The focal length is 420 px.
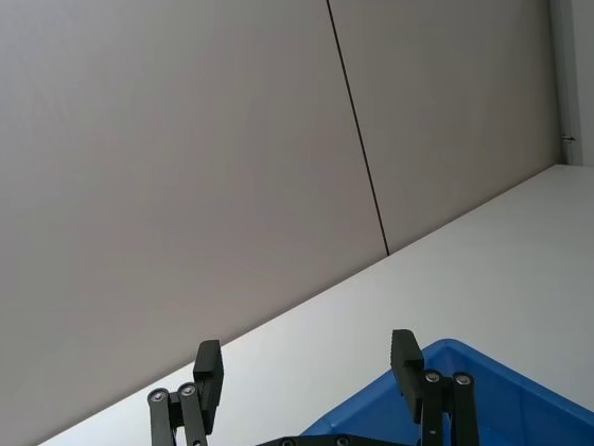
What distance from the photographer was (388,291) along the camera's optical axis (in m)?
0.568

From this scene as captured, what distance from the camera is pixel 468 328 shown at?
463 mm

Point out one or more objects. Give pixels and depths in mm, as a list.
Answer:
- blue box [506, 417]: 314 mm
- white bench [537, 268]: 529 mm
- grey wall [154, 171]: 480 mm

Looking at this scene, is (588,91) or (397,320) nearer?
(397,320)

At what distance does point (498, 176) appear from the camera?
0.753 meters

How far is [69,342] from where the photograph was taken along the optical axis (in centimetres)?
46.7

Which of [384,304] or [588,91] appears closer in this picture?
[384,304]

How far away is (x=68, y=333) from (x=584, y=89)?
863mm

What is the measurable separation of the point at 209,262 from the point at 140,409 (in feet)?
0.601

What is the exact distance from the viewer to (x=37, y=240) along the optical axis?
43.4 centimetres

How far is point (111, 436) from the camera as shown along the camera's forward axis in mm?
443

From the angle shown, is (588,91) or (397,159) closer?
(397,159)

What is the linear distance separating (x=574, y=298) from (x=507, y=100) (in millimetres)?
402

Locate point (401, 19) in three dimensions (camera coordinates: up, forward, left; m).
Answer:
(0.296, 0.599, -0.152)

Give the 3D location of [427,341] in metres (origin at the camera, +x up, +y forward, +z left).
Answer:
(-0.128, 0.461, -0.142)

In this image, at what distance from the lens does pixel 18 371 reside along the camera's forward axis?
0.447 m

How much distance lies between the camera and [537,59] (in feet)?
2.420

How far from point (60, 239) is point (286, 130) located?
300 mm
